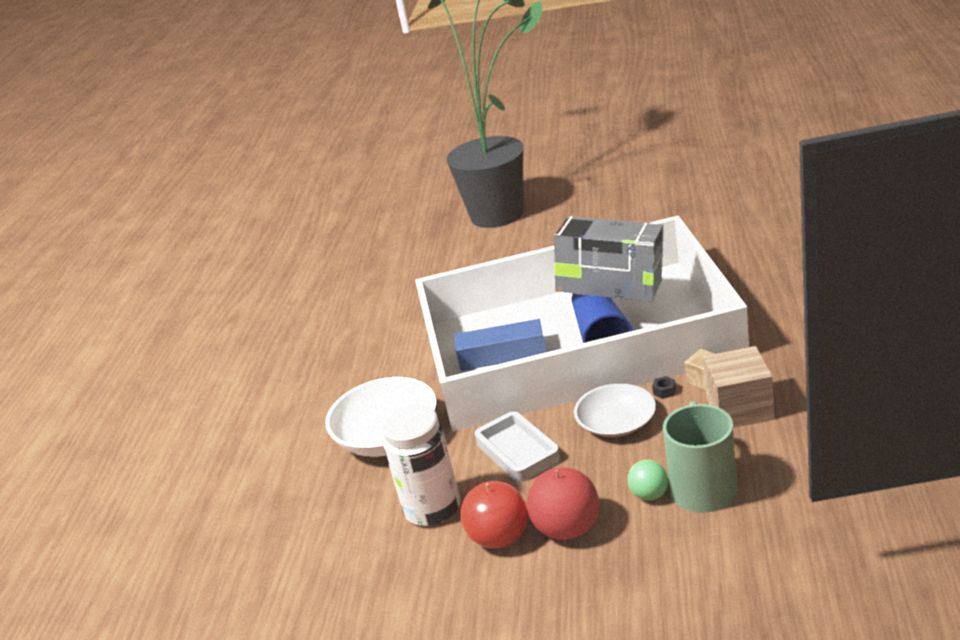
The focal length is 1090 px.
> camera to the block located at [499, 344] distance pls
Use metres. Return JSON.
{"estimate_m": 1.42}
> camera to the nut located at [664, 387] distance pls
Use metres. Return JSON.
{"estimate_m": 1.31}
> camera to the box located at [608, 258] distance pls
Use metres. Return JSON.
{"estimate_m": 1.39}
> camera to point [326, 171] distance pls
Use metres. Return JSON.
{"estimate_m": 2.09}
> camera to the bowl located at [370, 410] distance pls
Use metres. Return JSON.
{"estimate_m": 1.38}
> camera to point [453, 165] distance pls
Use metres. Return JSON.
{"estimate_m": 1.73}
